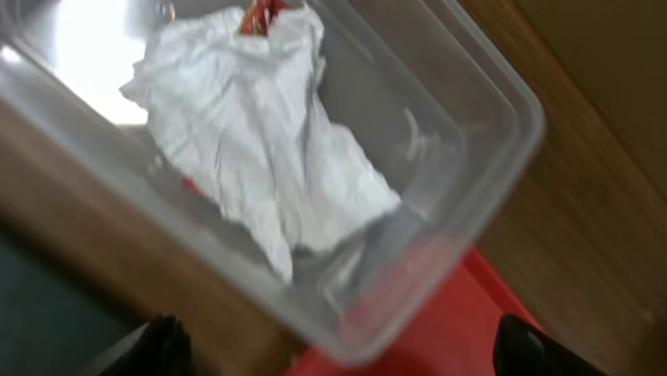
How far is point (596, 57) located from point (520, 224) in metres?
0.152

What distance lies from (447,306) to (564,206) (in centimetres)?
14.5

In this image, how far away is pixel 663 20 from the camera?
28.1 centimetres

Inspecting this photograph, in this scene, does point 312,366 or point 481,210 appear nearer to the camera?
point 481,210

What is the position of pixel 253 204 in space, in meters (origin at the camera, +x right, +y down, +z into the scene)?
(-0.051, 0.010, 0.270)

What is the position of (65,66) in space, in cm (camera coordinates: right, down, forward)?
(-17.2, -7.8, 27.0)

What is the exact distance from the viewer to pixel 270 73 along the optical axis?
0.900 feet

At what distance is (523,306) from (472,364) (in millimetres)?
69

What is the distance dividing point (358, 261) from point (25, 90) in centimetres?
24.7

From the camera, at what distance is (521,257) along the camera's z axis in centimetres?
36.7

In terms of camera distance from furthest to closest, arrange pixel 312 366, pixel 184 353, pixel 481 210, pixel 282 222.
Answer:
pixel 312 366 > pixel 282 222 > pixel 481 210 > pixel 184 353

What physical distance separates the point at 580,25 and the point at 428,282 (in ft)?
0.834

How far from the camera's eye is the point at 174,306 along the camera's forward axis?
0.293 metres

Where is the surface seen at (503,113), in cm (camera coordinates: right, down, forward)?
(10.6, -4.6, 25.9)

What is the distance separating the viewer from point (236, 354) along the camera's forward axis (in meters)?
0.304

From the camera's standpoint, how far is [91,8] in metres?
0.273

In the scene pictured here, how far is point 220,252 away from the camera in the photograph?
29.8cm

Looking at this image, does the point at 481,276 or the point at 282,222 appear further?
the point at 481,276

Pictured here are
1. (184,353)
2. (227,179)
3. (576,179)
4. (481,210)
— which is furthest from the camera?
(576,179)

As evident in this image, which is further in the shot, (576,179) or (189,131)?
(576,179)

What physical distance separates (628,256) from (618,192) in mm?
64

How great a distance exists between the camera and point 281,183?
11.22 inches

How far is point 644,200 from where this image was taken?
0.402m
